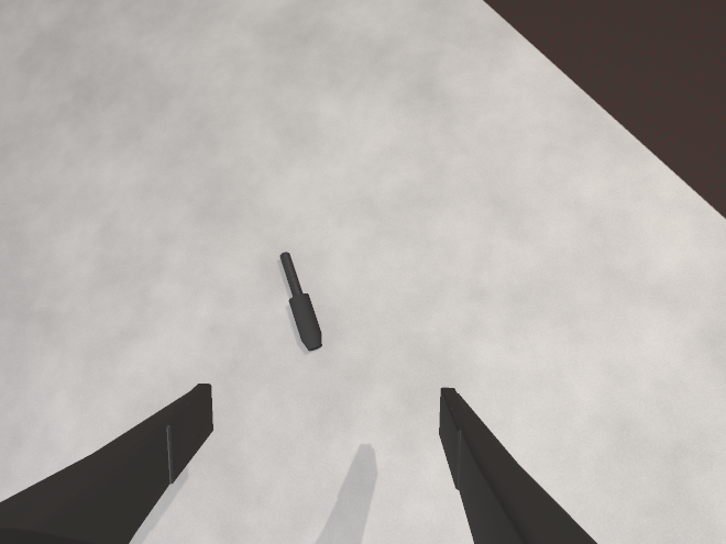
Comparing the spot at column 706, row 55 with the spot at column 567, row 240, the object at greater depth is the spot at column 706, row 55.
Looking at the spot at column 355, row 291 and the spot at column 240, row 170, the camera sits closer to the spot at column 355, row 291.
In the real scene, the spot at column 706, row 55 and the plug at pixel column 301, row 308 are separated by 138.9 cm, point to point.
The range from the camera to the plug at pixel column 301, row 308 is 24.2 cm.
